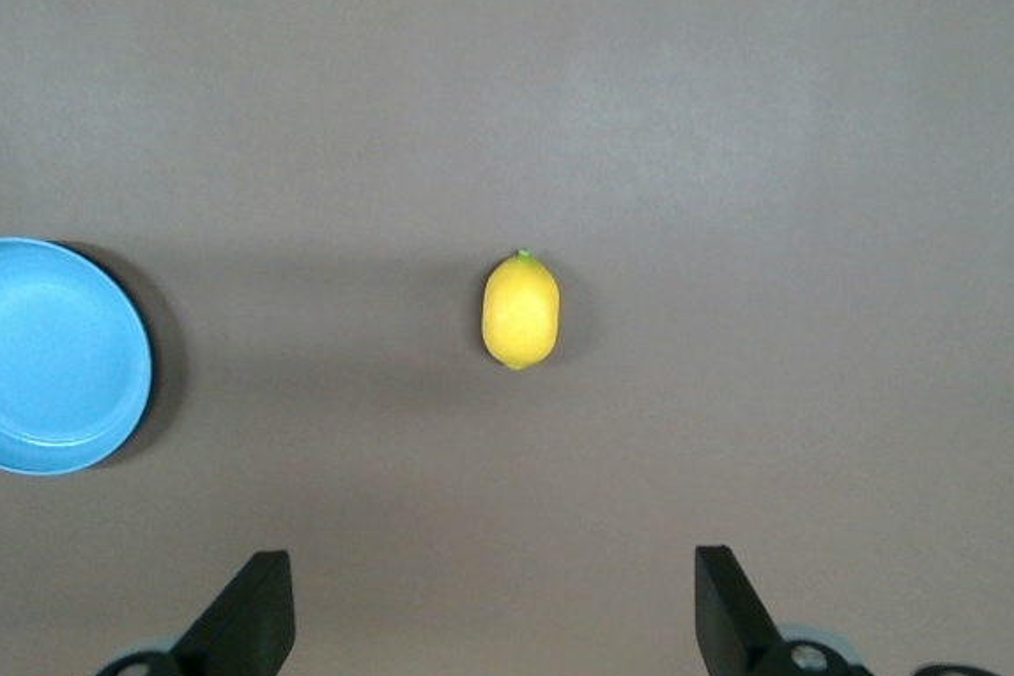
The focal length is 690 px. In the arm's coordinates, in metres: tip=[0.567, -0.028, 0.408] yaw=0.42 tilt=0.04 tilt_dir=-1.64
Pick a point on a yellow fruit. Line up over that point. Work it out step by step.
Yellow fruit: at (522, 294)
Going straight down, the gripper lands at: (530, 315)
Error right in the picture: about -0.005 m
Error up in the picture: about 0.015 m
Picture right, in the arm's axes = (cos(yaw), sin(yaw)) = (cos(0.42), sin(0.42)) = (0.913, 0.408)
Picture up, in the arm's axes = (-sin(yaw), cos(yaw)) = (-0.408, 0.913)
Move = error right * picture right + error up * picture up = -0.005 * (0.913, 0.408) + 0.015 * (-0.408, 0.913) = (-0.011, 0.012) m
Target = tip + move = (0.567, -0.028) + (-0.011, 0.012) = (0.556, -0.016) m
Distance to move = sqrt((-0.011)^2 + 0.012^2) = 0.016 m
Already lined up (within 0.02 m)? 0.016 < 0.02, so yes
